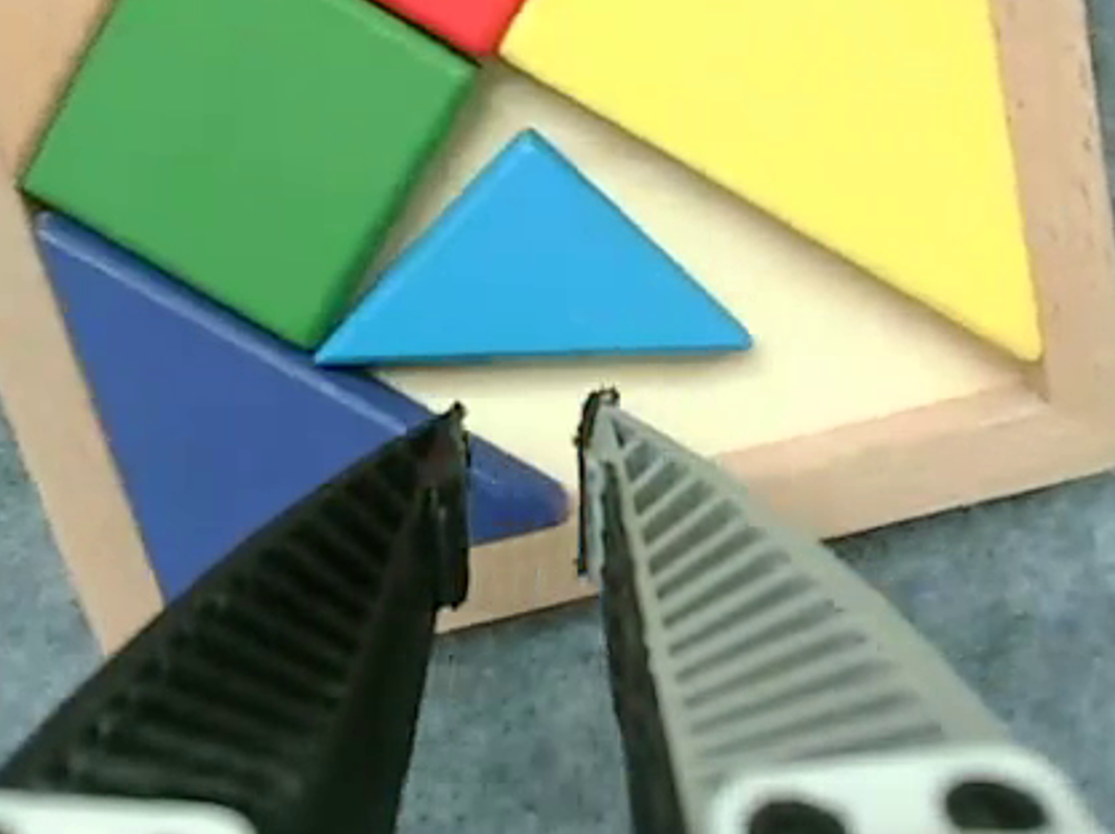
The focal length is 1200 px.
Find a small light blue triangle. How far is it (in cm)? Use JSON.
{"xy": [530, 276], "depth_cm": 12.9}
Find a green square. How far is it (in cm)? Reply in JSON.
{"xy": [247, 124], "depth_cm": 12.5}
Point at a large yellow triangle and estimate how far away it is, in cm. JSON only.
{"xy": [803, 4], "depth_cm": 12.1}
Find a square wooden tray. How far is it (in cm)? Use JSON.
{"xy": [1049, 86], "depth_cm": 12.3}
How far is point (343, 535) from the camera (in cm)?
10.9
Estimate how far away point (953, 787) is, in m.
0.077
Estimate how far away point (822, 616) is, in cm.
9.4
